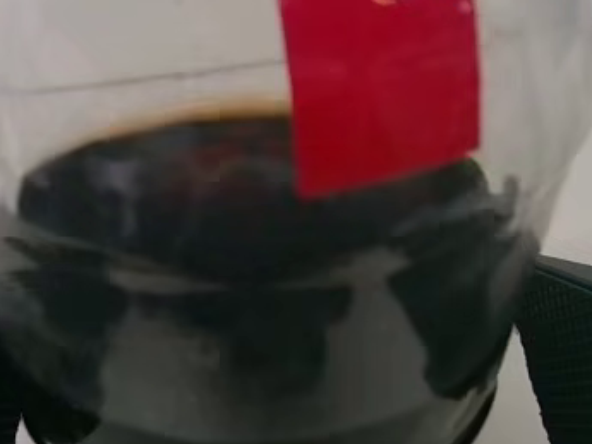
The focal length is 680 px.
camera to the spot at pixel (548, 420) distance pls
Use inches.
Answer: about 3.4 in
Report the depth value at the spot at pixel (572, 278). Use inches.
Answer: about 3.4 in
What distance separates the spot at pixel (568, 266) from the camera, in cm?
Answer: about 9.0 cm
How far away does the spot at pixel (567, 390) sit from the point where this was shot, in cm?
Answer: about 8.4 cm
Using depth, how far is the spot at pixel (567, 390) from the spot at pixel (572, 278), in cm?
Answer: about 1.3 cm
